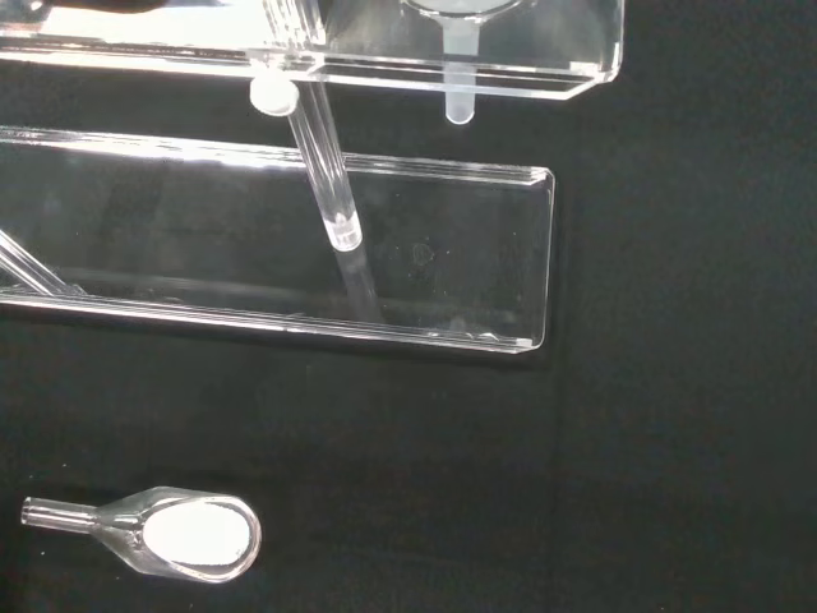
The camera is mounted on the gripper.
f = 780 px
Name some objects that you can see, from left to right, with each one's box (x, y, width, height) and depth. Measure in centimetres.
1. clear acrylic rack: [0, 0, 623, 352]; 38.4 cm
2. clear glass test tube: [0, 230, 79, 65]; 38.5 cm
3. glass weighing funnel: [20, 487, 242, 97]; 32.2 cm

